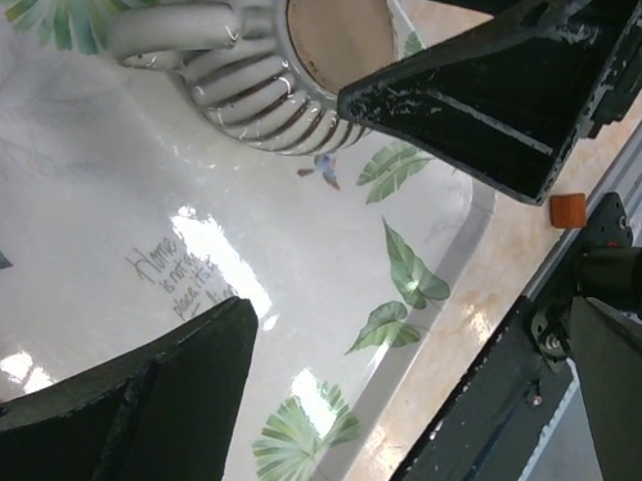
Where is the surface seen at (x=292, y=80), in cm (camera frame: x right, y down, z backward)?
(-1.1, -6.7, -23.6)

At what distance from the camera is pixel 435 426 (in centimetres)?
40.7

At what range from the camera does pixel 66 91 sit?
0.848ft

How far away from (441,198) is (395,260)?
0.06m

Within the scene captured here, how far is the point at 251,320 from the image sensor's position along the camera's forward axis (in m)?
0.15

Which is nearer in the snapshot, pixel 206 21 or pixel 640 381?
pixel 640 381

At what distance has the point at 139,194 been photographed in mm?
276

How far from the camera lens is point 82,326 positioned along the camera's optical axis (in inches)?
10.37

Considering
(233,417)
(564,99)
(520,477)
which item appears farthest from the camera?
(520,477)

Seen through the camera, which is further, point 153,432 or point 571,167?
point 571,167

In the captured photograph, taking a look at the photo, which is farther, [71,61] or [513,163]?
[71,61]

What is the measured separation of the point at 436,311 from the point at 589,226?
0.768 ft

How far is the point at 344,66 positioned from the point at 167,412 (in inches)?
7.15

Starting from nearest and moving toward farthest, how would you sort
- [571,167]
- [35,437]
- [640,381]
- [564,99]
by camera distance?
[35,437] < [640,381] < [564,99] < [571,167]

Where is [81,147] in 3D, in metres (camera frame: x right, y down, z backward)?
(-0.103, -0.041, -0.262)

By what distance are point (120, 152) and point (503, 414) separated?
1.159 feet

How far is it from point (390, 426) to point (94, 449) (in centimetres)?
32.4

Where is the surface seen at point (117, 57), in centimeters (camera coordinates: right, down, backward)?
(-8.1, -7.5, -24.1)

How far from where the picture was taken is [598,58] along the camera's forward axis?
0.14m

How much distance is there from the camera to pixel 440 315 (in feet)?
1.33

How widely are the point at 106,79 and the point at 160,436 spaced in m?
0.21

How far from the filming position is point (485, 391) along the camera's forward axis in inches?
17.12

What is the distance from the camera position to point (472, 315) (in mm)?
427
